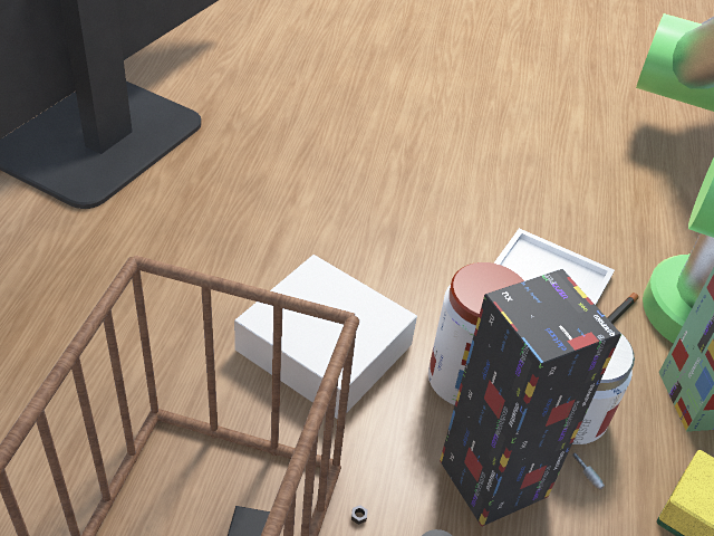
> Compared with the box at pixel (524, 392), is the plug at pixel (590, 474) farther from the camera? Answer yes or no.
yes
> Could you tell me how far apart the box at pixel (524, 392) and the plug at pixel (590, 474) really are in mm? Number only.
208
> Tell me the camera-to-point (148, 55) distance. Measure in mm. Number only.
1206
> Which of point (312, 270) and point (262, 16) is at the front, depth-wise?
point (312, 270)
